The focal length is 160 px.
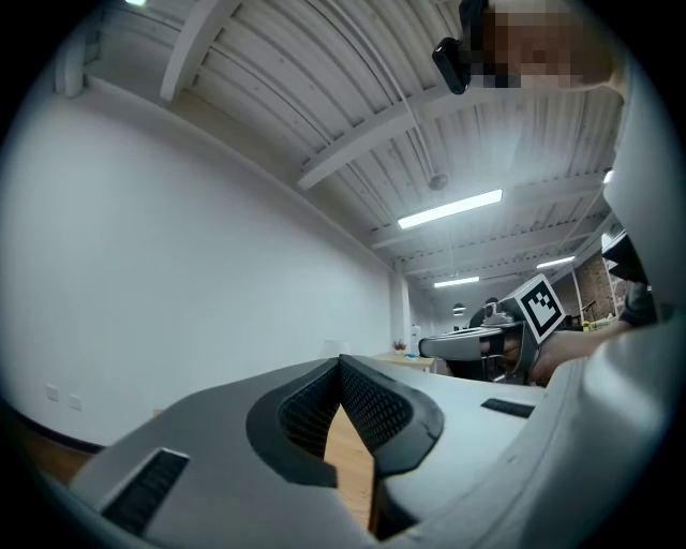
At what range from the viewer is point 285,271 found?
4.602 feet

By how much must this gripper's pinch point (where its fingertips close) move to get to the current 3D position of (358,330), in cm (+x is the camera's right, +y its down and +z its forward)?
(21.8, 77.9, 197.2)

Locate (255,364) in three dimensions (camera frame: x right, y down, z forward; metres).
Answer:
(-0.651, 0.721, 1.036)

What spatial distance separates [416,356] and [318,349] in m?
1.451

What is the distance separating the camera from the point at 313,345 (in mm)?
1483

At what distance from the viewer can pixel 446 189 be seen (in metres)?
1.652

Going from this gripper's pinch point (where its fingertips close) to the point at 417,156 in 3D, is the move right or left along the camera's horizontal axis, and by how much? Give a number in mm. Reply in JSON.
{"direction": "right", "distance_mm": 746}

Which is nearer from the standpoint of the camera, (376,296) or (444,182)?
(444,182)

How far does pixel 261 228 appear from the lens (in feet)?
4.201

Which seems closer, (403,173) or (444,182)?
(444,182)

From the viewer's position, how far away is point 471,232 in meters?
2.365

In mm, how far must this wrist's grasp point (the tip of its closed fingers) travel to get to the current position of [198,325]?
1205

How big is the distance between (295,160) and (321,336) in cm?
185.9

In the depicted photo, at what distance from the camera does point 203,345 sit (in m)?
0.797

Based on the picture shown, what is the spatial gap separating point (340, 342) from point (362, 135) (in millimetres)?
1409

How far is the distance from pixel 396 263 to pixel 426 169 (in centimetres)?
218.4

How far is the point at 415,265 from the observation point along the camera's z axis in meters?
3.347

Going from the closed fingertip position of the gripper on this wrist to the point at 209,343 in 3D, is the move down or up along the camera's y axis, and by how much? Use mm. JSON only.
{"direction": "down", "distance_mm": 440}

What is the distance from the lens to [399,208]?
206.5 centimetres

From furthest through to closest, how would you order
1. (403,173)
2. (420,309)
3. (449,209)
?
(420,309), (403,173), (449,209)

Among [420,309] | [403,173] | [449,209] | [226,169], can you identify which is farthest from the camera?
[420,309]

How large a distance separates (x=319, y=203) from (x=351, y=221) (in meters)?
0.587

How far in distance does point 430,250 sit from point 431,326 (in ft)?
9.027

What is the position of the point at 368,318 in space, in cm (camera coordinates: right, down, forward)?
(39.1, 74.1, 230.8)

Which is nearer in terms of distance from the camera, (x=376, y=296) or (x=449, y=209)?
(x=449, y=209)

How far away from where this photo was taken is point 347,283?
2.074m

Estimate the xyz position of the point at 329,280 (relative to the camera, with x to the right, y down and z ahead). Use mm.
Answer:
(-138, 130, 1829)
